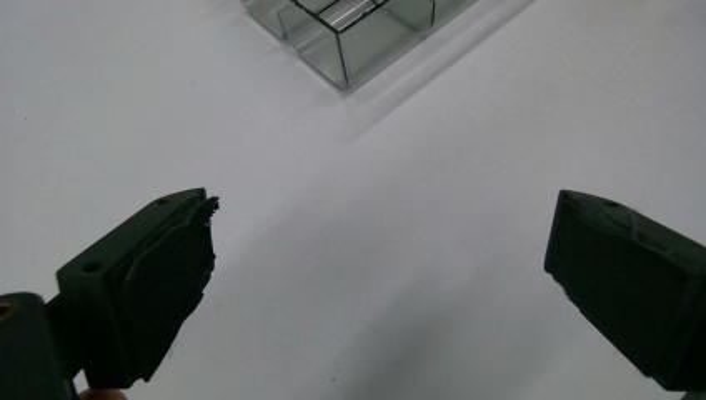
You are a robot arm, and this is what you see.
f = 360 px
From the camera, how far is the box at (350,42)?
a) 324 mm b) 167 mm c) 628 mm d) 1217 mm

b

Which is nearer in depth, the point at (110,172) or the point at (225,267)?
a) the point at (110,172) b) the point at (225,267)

b

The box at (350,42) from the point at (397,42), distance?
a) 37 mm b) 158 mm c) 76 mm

a

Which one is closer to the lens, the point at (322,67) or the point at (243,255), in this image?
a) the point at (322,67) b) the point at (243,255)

b

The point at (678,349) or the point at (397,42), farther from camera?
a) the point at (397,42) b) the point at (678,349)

a

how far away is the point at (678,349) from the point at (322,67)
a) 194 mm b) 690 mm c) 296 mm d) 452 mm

a

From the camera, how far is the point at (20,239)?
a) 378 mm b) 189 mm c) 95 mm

b

